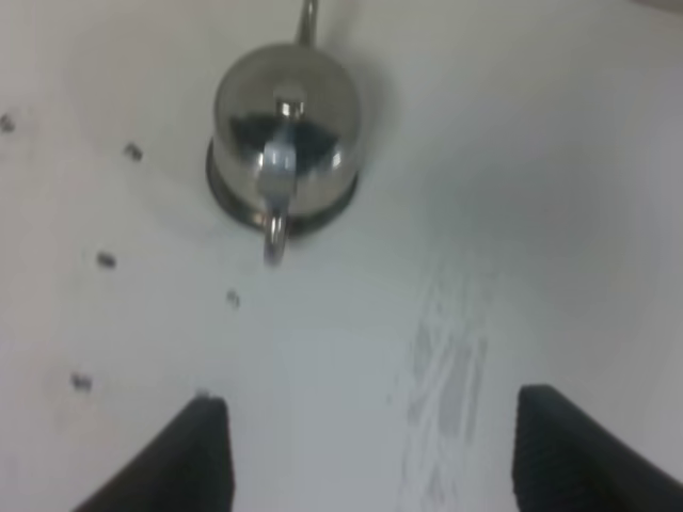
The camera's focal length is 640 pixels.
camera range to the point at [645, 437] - 0.40 m
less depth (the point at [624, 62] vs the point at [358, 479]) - the point at [358, 479]
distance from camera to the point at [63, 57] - 0.41 m
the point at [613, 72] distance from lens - 0.45 m
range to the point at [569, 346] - 0.41 m
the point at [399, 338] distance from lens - 0.40 m
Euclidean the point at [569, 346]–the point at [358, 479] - 0.16 m
